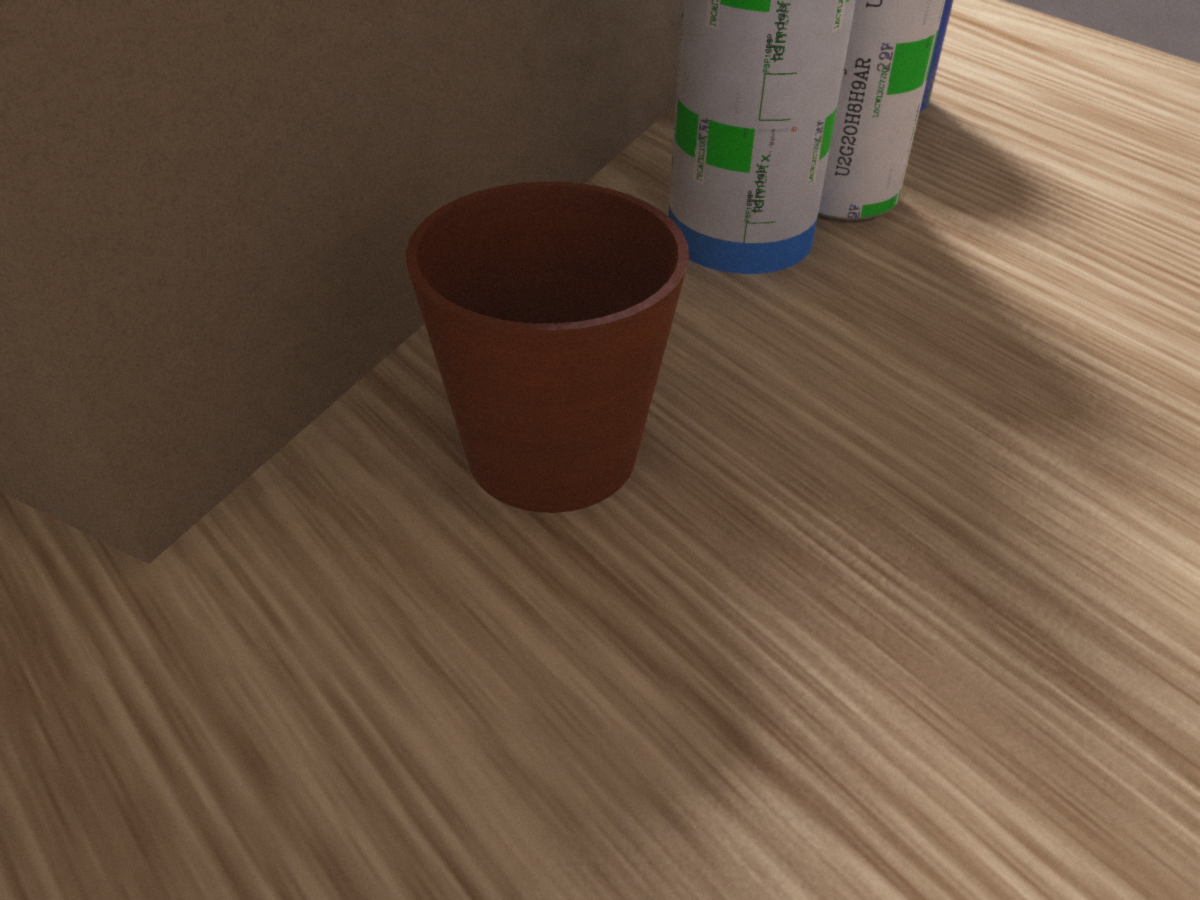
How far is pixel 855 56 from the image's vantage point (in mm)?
417

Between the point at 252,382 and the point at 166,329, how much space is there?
43 millimetres

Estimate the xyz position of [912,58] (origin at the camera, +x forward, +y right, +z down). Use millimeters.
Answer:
(418, 127, -159)

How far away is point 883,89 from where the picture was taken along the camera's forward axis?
42.3 cm

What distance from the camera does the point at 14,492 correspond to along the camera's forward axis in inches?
12.86

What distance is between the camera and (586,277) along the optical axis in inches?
13.35

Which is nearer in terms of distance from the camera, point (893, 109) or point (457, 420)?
point (457, 420)

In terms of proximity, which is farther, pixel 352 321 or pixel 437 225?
pixel 352 321

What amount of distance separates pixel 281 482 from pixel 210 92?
0.123m

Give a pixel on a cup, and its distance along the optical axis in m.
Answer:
[543,380], 0.281 m

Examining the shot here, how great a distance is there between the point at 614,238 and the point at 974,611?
158mm

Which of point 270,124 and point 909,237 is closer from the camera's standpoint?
point 270,124

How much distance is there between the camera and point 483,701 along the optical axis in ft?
0.905

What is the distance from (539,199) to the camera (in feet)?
1.071

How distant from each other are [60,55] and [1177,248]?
440mm

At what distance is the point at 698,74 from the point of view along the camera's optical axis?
0.392 metres

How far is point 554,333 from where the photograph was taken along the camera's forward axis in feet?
0.877

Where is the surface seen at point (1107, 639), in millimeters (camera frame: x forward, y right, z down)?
(295, 145, 54)
